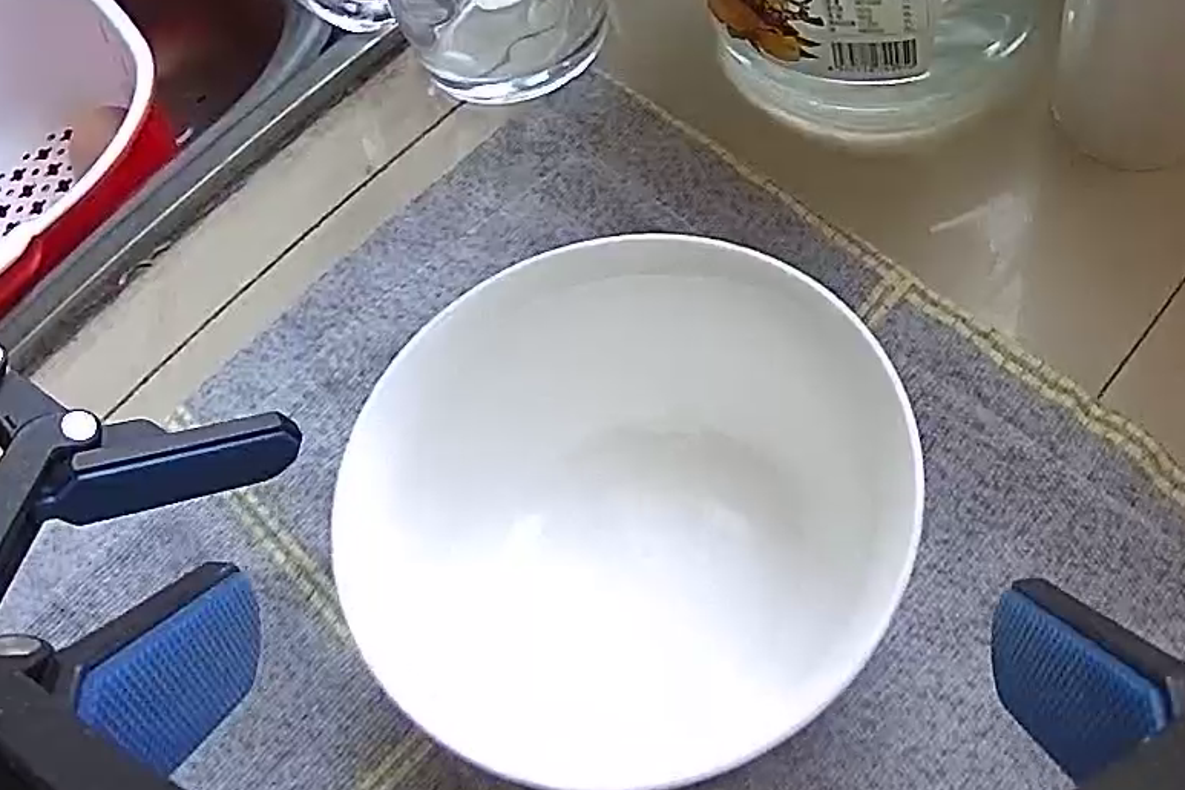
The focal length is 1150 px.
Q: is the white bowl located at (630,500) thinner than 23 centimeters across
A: Yes
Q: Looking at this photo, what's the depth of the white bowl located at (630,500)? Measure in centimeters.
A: 25.5
